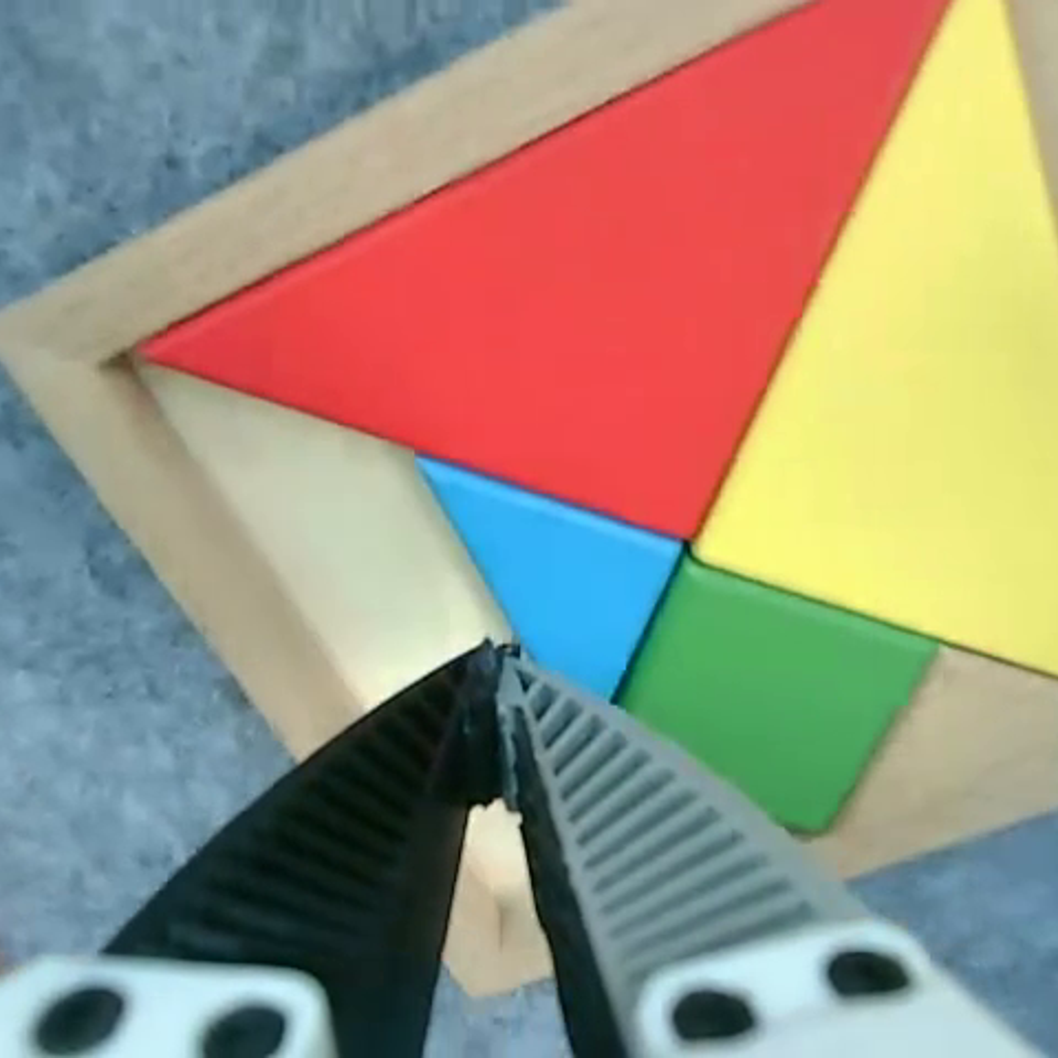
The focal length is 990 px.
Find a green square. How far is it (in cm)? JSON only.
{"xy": [776, 688], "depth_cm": 13.0}
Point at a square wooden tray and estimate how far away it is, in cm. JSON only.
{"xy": [60, 331], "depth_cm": 11.3}
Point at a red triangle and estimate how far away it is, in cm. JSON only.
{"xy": [600, 331], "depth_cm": 11.0}
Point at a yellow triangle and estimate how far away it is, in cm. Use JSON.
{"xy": [953, 486], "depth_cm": 11.6}
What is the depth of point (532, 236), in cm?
10.6
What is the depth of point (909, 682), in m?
0.13
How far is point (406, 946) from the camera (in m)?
0.09
